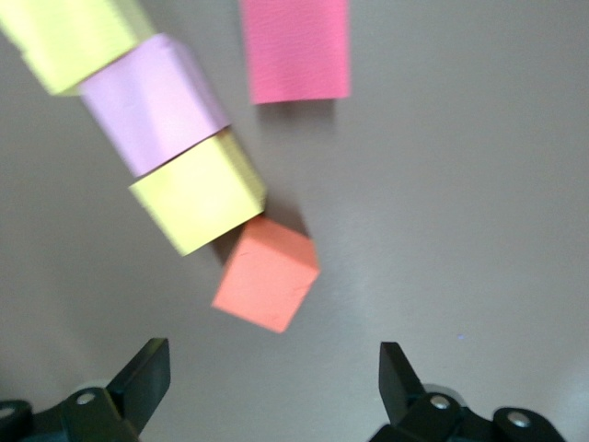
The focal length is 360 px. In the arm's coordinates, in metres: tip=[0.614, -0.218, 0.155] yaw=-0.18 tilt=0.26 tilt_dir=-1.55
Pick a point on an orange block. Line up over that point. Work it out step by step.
Orange block: pixel (272, 266)
Going straight down, the gripper lands at: (275, 263)
Error right in the image: about -0.002 m
Error up in the image: about -0.002 m
Image right, in the arm's axes = (cos(yaw), sin(yaw)) = (cos(-0.18), sin(-0.18)) = (0.984, -0.179)
Image up, in the arm's axes = (-sin(yaw), cos(yaw)) = (0.179, 0.984)
Move = error right * image right + error up * image up = -0.002 * (0.984, -0.179) + (-0.002) * (0.179, 0.984) = (-0.002, -0.002) m
Target = tip + move = (0.614, -0.218) + (-0.002, -0.002) = (0.612, -0.220) m
Length of the move = sqrt((-0.002)^2 + (-0.002)^2) = 0.003 m
Lined up before the move (within 0.02 m)? 0.003 < 0.02, so yes
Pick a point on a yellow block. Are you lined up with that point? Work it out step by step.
Yellow block: pixel (205, 192)
Going straight down, the gripper lands at: (275, 263)
Error right in the image: about -0.044 m
Error up in the image: about 0.055 m
Image right, in the arm's axes = (cos(yaw), sin(yaw)) = (cos(-0.18), sin(-0.18)) = (0.984, -0.179)
Image up, in the arm's axes = (-sin(yaw), cos(yaw)) = (0.179, 0.984)
Move = error right * image right + error up * image up = -0.044 * (0.984, -0.179) + 0.055 * (0.179, 0.984) = (-0.033, 0.062) m
Target = tip + move = (0.614, -0.218) + (-0.033, 0.062) = (0.581, -0.156) m
Length of the move = sqrt((-0.033)^2 + 0.062^2) = 0.070 m
Lined up (within 0.02 m)? 0.070 >= 0.02, so no
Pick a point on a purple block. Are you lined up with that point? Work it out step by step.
Purple block: pixel (152, 100)
Going straight down, the gripper lands at: (275, 263)
Error right in the image: about -0.070 m
Error up in the image: about 0.114 m
Image right, in the arm's axes = (cos(yaw), sin(yaw)) = (cos(-0.18), sin(-0.18)) = (0.984, -0.179)
Image up, in the arm's axes = (-sin(yaw), cos(yaw)) = (0.179, 0.984)
Move = error right * image right + error up * image up = -0.070 * (0.984, -0.179) + 0.114 * (0.179, 0.984) = (-0.048, 0.125) m
Target = tip + move = (0.614, -0.218) + (-0.048, 0.125) = (0.566, -0.093) m
Length of the move = sqrt((-0.048)^2 + 0.125^2) = 0.134 m
Lined up (within 0.02 m)? 0.134 >= 0.02, so no
